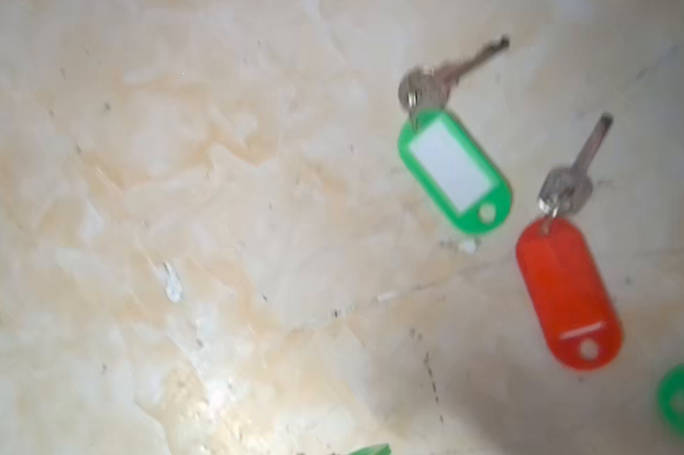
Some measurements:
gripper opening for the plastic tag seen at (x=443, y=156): 2.3 centimeters
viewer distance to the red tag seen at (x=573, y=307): 15.5 centimeters
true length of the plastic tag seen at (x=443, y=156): 4.7 centimeters
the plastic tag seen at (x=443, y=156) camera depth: 17.3 centimeters
